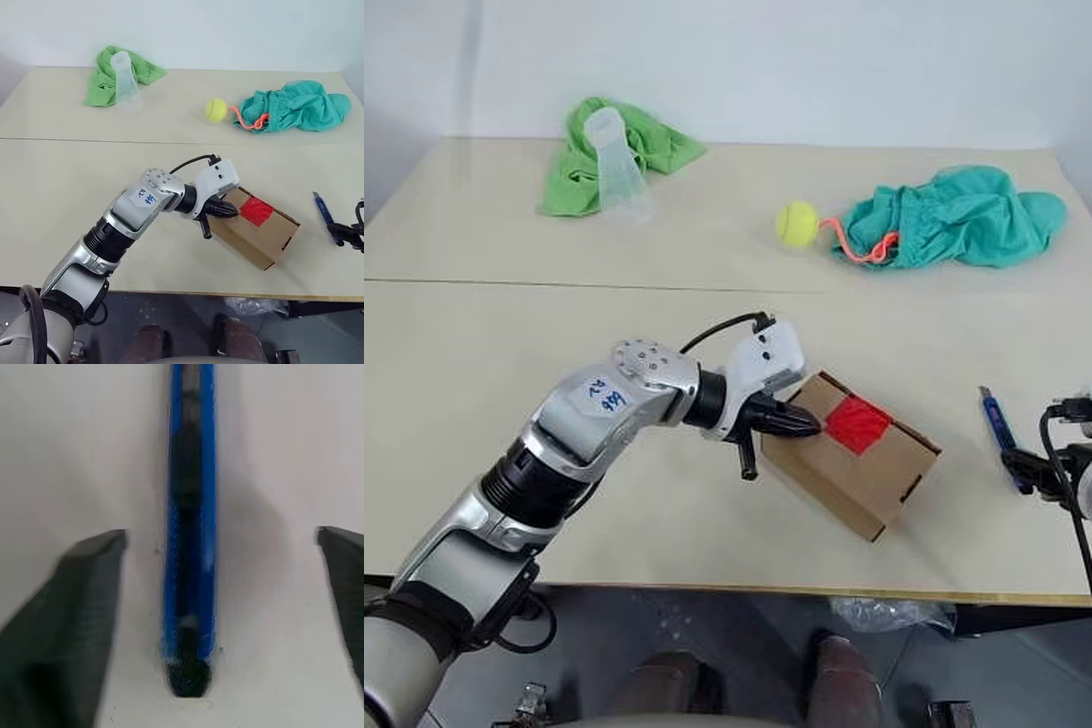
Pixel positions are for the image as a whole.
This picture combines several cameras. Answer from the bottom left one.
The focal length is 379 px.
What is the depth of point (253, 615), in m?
0.112
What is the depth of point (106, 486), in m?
0.124
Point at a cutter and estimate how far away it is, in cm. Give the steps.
Pixel: (190, 491)
Edge pixels: (168, 488), (215, 488)
Apparent size = 215 - 168 = 47 px
Actual size ≈ 1.4 cm
Depth = focal length * actual size / apparent size = 379 * 1.4 / 47 = 11.3 cm
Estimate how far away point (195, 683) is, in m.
0.101
